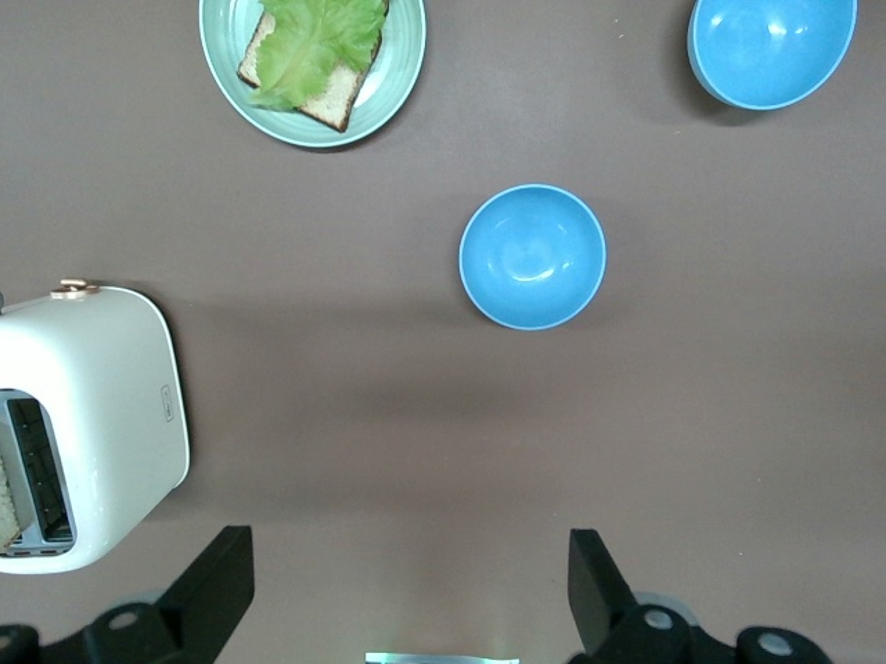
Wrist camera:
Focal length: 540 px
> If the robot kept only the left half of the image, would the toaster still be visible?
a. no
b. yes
b.
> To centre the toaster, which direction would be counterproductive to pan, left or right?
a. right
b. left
a.
